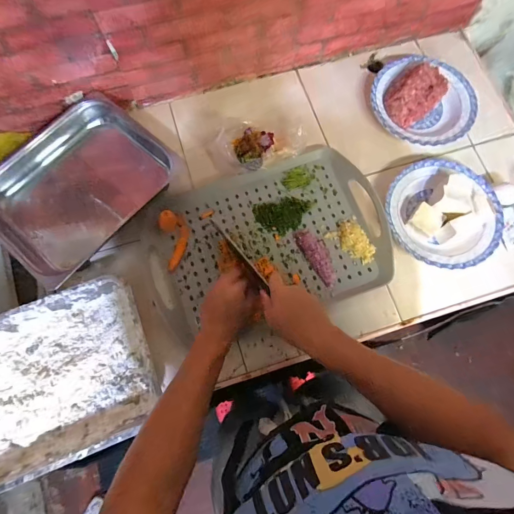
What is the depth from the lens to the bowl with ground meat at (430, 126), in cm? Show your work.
Edge pixels: (370, 100), (477, 100)
Physical size parallel to the image plane ≈ 22.5 cm
Size in pixels = 477 − 370 = 107 px
Focal length ≈ 320 px
Distance from the camera = focal length × physical size / size in pixels = 320 × 22.5 / 107 = 67.3 cm
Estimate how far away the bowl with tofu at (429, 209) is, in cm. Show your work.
Edge pixels: (385, 213), (503, 213)
Physical size parallel to the image plane ≈ 22.5 cm
Size in pixels = 503 − 385 = 118 px
Distance from the camera = focal length × physical size / size in pixels = 320 × 22.5 / 118 = 61.0 cm
